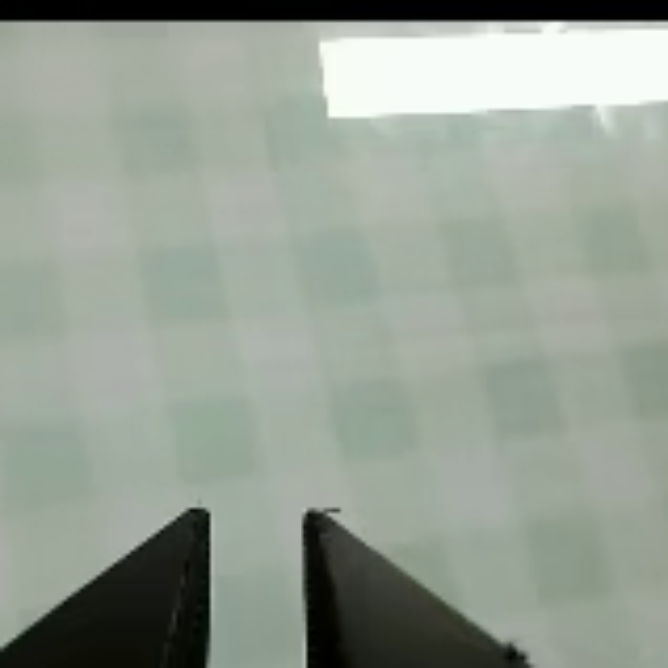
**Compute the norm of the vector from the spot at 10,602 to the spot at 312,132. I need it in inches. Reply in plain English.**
Best guess: 10.9 inches.

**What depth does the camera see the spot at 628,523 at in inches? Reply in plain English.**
Around 19.4 inches.

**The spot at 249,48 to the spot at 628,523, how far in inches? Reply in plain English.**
Around 12.2 inches, point to point.

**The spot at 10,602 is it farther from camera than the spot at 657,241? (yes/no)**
No

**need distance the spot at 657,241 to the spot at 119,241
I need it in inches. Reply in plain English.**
Just about 11.3 inches.

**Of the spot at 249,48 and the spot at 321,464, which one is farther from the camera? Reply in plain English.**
The spot at 249,48 lies farther out.

